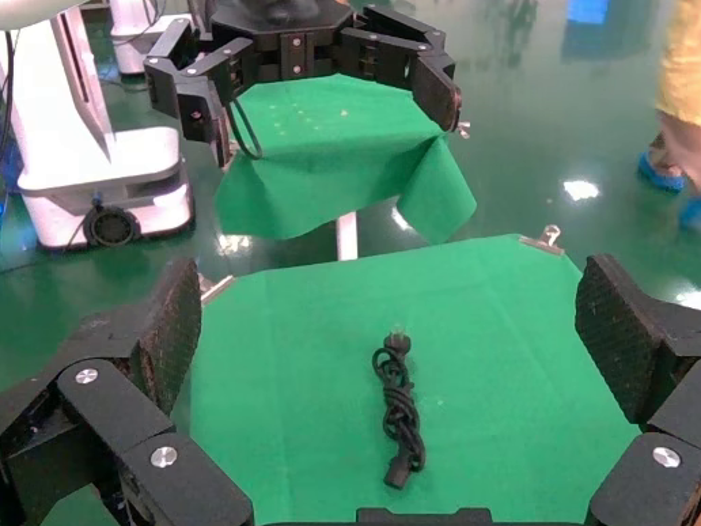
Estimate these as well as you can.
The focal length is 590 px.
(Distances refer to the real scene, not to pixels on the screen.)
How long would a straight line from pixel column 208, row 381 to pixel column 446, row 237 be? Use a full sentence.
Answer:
The direct distance between pixel column 208, row 381 and pixel column 446, row 237 works out to 0.83m.
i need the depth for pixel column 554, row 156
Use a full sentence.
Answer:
Along the camera's viewing axis, pixel column 554, row 156 is 2.18m out.
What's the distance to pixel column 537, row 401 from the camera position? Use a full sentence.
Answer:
Relative to the camera, pixel column 537, row 401 sits at a depth of 0.69m.
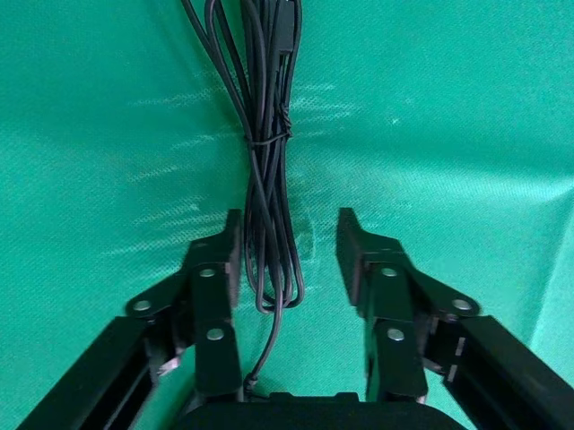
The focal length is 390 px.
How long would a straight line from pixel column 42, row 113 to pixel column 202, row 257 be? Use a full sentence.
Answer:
The direct distance between pixel column 42, row 113 and pixel column 202, row 257 works out to 0.08m.
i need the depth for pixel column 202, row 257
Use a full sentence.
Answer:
Along the camera's viewing axis, pixel column 202, row 257 is 0.13m out.
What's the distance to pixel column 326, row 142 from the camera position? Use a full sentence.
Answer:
Relative to the camera, pixel column 326, row 142 sits at a depth of 0.18m.
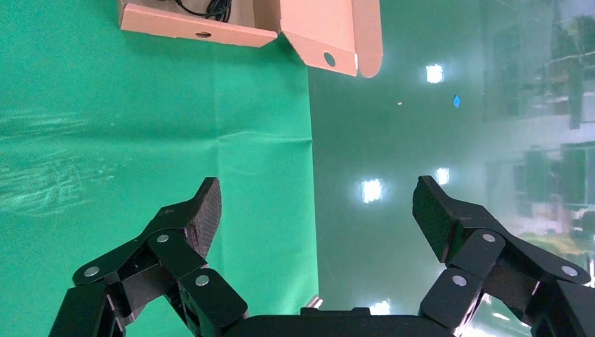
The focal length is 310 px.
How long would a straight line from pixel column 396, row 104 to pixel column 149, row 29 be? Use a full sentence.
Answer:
The direct distance between pixel column 396, row 104 and pixel column 149, row 29 works out to 0.46m.
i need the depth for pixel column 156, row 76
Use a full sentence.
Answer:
Along the camera's viewing axis, pixel column 156, row 76 is 0.36m out.
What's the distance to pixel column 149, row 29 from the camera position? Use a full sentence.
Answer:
Relative to the camera, pixel column 149, row 29 sits at a depth of 0.35m.
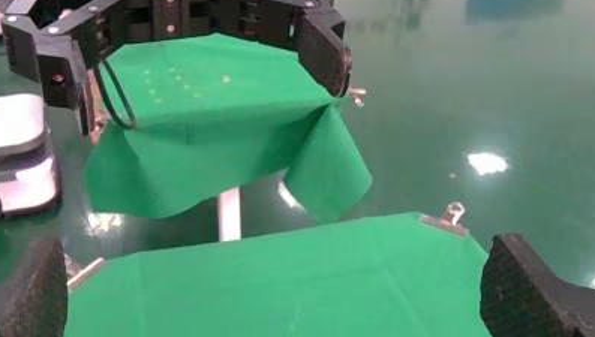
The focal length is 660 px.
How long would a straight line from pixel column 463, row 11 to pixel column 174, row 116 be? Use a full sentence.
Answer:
The direct distance between pixel column 463, row 11 and pixel column 174, row 116 works out to 2.32m.
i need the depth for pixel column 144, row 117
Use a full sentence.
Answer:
Along the camera's viewing axis, pixel column 144, row 117 is 1.28m out.
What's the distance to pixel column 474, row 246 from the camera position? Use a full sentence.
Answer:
Relative to the camera, pixel column 474, row 246 sits at a depth of 0.92m.
